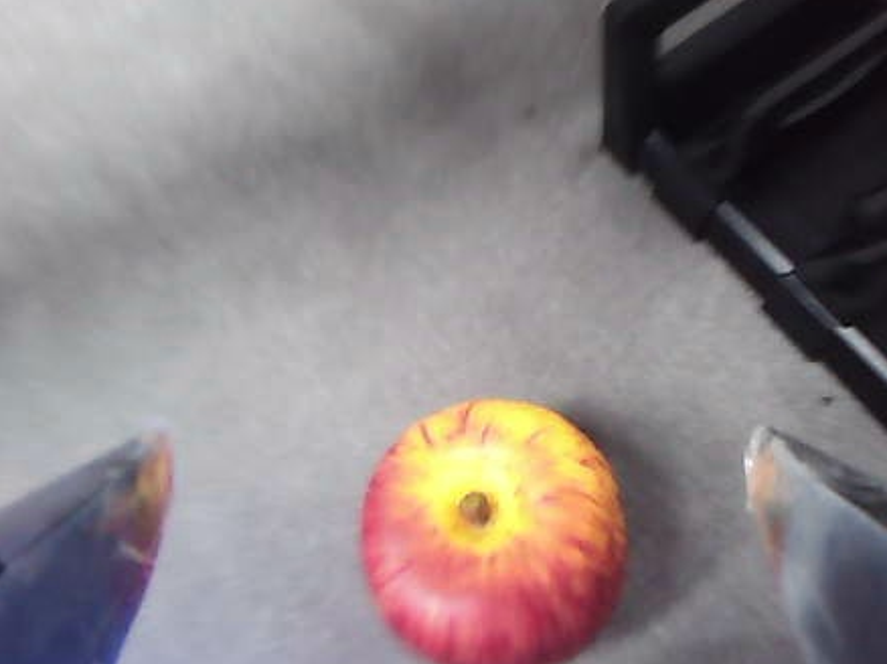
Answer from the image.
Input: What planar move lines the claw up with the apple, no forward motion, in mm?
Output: Right: 6 mm / down: 64 mm
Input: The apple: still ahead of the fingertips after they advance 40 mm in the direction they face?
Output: Yes
